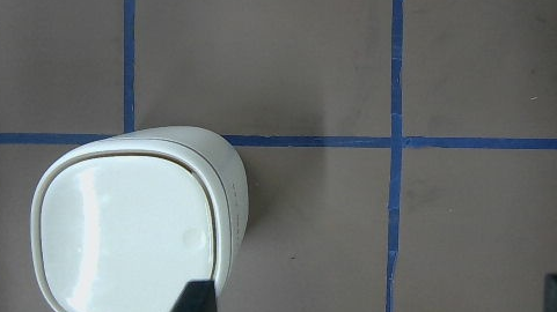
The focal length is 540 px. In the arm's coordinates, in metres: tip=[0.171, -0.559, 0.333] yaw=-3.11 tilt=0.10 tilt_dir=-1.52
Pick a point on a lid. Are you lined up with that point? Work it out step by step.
Lid: pixel (124, 222)
Where the gripper would land: (353, 161)
Gap right in the picture ≈ -0.156 m
Gap up in the picture ≈ -0.023 m
Picture right, in the arm's axes = (cos(yaw), sin(yaw)) = (cos(-3.11), sin(-3.11)) = (-1.000, -0.032)
Picture up, in the arm's axes = (-sin(yaw), cos(yaw)) = (0.032, -1.000)
Move = gap right * picture right + gap up * picture up = -0.156 * (-1.000, -0.032) + (-0.023) * (0.032, -1.000) = (0.155, 0.028) m
New position = tip + move = (0.171, -0.559) + (0.155, 0.028) = (0.326, -0.531) m
Distance to move = sqrt(0.155^2 + 0.028^2) = 0.158 m
Lined up (within 0.02 m)? 0.158 >= 0.02, so no
